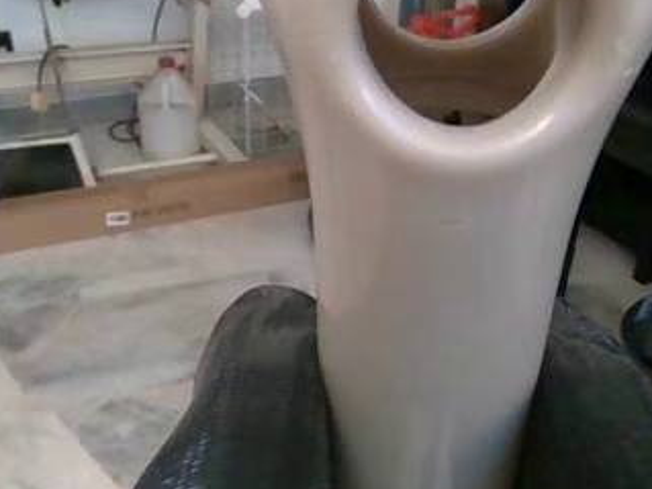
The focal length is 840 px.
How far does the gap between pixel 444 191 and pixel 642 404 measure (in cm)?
3.0

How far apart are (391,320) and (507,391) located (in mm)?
14

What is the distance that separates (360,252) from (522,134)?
1.5 centimetres

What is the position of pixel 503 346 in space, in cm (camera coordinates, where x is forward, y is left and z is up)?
(6.9, -1.5, -0.9)

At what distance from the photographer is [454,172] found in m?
0.060

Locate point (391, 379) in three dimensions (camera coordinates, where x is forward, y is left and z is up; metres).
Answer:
(0.071, -0.006, -0.012)

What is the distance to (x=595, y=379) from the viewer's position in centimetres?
7.6

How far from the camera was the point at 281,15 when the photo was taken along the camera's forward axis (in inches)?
2.54

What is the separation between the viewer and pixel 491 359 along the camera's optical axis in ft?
0.228

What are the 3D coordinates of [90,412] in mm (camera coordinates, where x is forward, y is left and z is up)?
(1264, 357, -256)

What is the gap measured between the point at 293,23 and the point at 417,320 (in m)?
0.025

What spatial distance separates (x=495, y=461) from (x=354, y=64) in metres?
0.040

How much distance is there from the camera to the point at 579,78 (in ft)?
0.201

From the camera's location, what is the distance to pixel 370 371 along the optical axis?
0.072m

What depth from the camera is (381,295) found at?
67 mm

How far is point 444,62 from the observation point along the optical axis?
7.2 cm

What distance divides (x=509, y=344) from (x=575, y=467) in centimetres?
1.2

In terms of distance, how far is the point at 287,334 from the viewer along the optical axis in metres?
0.082
